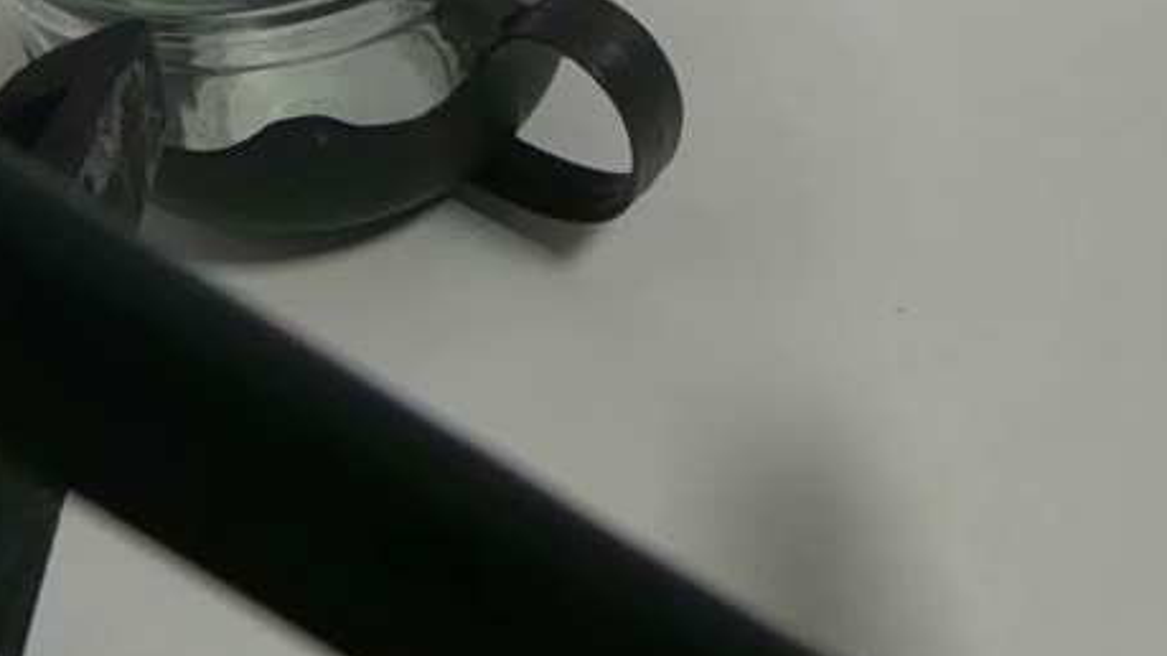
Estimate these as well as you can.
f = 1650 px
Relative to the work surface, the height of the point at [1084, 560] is 0.0 cm.
